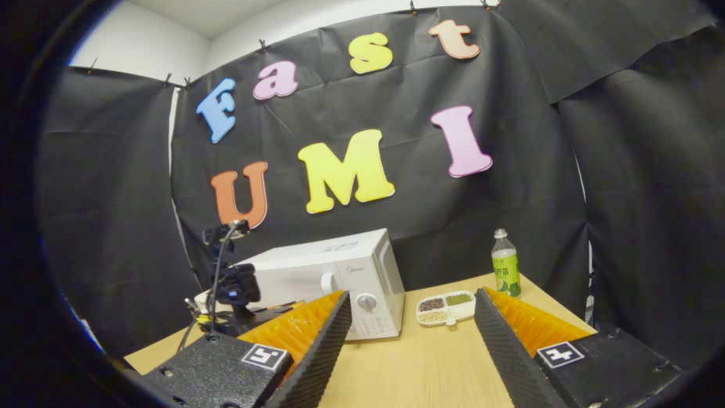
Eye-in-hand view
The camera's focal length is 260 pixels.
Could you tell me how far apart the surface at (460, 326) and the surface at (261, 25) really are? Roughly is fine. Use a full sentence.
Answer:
The surface at (460, 326) and the surface at (261, 25) are 2.07 m apart.
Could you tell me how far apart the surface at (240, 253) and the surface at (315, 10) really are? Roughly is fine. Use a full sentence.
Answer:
The surface at (240, 253) and the surface at (315, 10) are 1.56 m apart.
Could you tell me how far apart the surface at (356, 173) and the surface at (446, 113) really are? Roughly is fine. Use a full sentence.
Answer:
The surface at (356, 173) and the surface at (446, 113) are 0.44 m apart.
